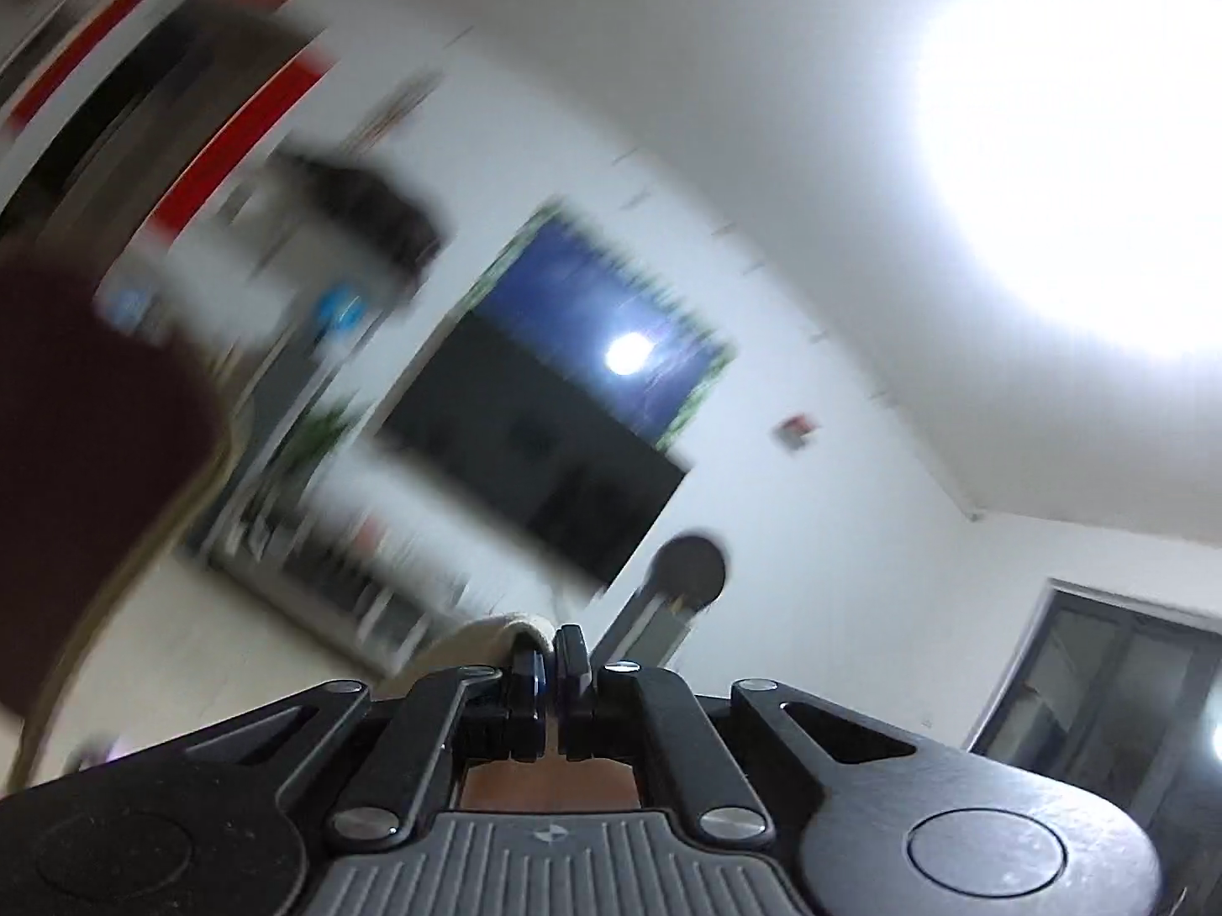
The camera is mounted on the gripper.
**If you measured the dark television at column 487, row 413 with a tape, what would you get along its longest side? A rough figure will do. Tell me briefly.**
around 4 ft

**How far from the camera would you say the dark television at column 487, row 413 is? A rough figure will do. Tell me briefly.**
Close to 8 ft.

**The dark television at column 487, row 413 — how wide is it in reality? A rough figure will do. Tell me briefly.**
Around 2 ft across.

